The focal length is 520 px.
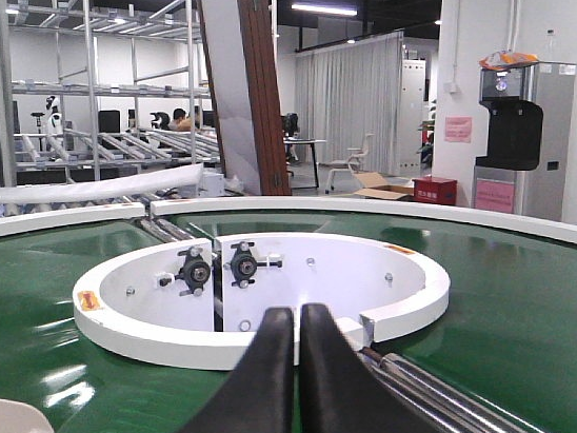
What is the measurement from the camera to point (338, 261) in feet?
3.881

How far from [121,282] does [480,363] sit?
0.627m

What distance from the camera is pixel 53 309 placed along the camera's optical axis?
857 mm

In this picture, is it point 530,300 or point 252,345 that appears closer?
point 252,345

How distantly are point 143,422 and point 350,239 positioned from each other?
0.720 m

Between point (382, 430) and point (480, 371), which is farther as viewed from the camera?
point (480, 371)

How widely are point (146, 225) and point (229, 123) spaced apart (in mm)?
1038

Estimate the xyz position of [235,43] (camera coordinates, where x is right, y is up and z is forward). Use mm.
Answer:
(-218, 715, 2147)

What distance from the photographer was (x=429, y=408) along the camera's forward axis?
1.916ft

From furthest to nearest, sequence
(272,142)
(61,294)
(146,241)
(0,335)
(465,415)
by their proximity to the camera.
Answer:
1. (272,142)
2. (146,241)
3. (61,294)
4. (0,335)
5. (465,415)

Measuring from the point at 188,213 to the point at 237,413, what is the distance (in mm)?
1645

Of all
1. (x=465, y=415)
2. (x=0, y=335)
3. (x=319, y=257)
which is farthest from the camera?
(x=319, y=257)

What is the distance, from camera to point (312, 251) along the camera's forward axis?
1208 mm

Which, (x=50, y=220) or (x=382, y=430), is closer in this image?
(x=382, y=430)

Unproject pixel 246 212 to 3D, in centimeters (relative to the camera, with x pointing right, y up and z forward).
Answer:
(-13.8, 1.5, 173.4)

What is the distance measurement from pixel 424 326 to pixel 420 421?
0.746 m

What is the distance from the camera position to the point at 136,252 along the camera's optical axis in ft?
3.432

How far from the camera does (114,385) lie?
62.4 centimetres

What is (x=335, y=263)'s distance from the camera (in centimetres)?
118.7

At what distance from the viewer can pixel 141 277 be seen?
1020 mm

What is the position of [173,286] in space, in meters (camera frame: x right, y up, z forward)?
(-0.240, -0.145, 1.090)

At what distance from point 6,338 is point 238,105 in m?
1.663

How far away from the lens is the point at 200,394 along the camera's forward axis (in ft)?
1.975
